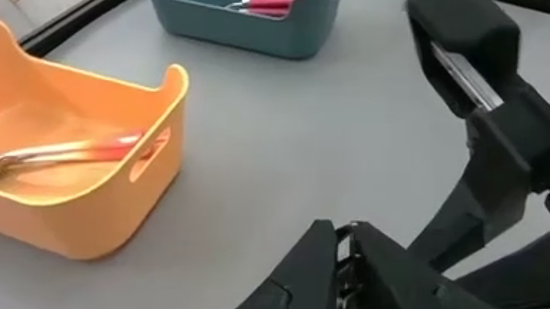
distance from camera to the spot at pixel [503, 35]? 0.156 metres
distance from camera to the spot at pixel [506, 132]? 0.144 metres
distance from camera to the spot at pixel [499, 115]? 0.148 metres
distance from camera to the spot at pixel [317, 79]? 0.450 metres
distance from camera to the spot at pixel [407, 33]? 0.509 metres
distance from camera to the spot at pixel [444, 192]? 0.352 metres
